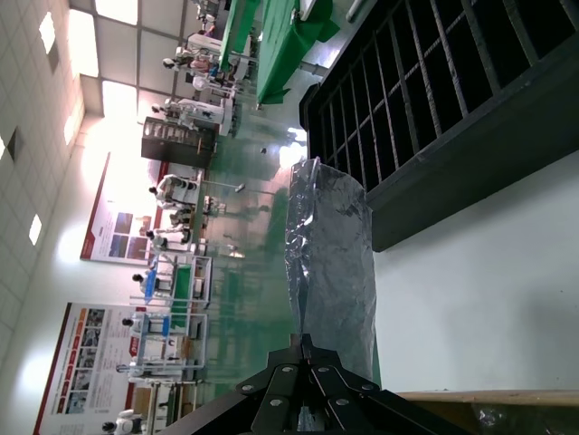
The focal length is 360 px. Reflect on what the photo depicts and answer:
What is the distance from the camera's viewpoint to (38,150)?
615.8 centimetres

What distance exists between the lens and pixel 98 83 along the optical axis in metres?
7.655

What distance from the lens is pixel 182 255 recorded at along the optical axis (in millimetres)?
6914

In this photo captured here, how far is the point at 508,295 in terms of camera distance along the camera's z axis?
0.437 m

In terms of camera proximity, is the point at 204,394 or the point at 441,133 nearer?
the point at 441,133

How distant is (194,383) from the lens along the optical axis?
607.9cm

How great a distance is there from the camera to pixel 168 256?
270.61 inches

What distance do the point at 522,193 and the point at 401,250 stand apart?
234 millimetres

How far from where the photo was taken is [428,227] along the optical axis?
585 mm

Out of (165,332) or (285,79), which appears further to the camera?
(165,332)

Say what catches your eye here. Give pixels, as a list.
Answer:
- bag (329, 246)

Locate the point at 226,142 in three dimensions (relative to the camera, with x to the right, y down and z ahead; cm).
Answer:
(-123.6, -149.1, 726.1)

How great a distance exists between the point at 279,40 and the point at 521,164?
1.614 meters

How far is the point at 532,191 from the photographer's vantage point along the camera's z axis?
430mm

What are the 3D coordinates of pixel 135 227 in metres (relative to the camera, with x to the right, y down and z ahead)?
(-3.274, 0.261, 7.630)

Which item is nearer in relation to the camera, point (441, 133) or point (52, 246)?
point (441, 133)

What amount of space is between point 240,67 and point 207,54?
573 millimetres

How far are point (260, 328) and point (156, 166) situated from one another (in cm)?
579.5
